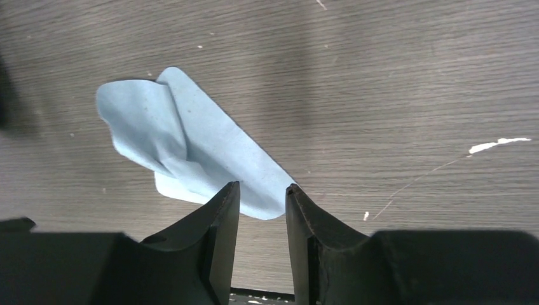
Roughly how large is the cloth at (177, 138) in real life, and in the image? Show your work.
Physical size ≈ 15.1 cm
Edge pixels: (118, 81), (261, 219)
Apparent size = √((261 − 118)² + (219 − 81)²) = 199 px
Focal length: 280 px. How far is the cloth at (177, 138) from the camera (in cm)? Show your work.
Distance from the camera = focal length × physical size ÷ apparent size = 280 × 15.1 ÷ 199 = 21.2 cm
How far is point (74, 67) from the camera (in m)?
0.204
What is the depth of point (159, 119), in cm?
20.3
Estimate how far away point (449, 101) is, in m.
0.154
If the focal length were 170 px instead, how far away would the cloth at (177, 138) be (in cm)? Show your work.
Distance from the camera = focal length × physical size ÷ apparent size = 170 × 15.1 ÷ 199 = 12.9 cm
